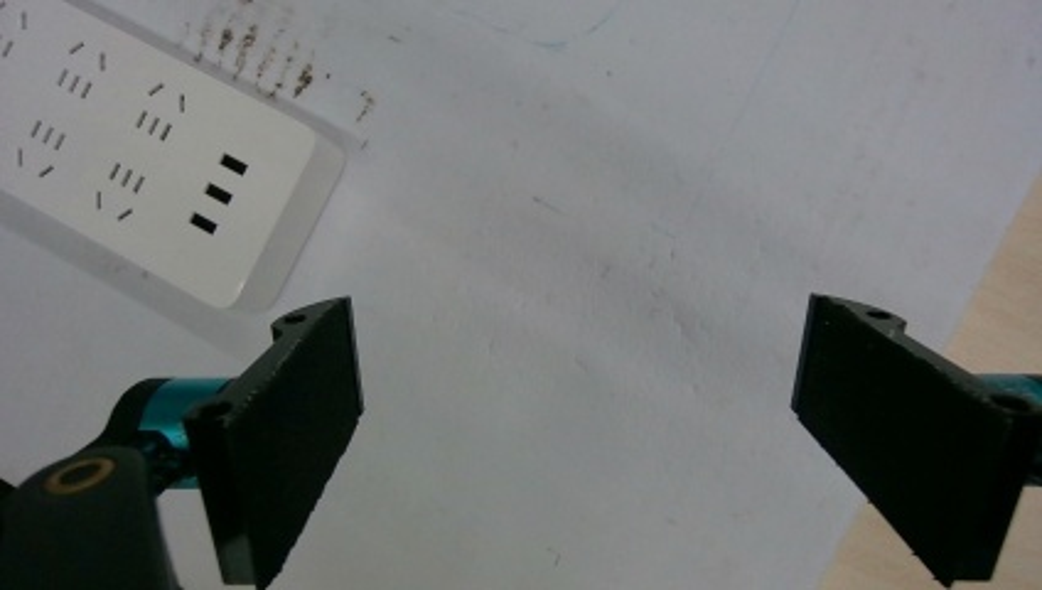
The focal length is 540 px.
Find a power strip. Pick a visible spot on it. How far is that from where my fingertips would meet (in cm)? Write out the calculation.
Where the fingertips would meet: pixel (562, 325), depth ≈ 11.2 cm
Power strip: pixel (158, 158), depth ≈ 22.7 cm
Ahead = object depth - fingertip depth = 22.7 - 11.2 = 11.5 cm
Right of the fingertips ≈ -16.4 cm
Down from the fingertips ≈ -6.5 cm
Total distance = sqrt(ahead^2 + right^2 + down^2) = sqrt(11.5^2 + (-16.4)^2 + (-6.5)^2) = 21.1 cm
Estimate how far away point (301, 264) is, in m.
0.250
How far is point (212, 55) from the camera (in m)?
0.257
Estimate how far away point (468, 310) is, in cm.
24.3
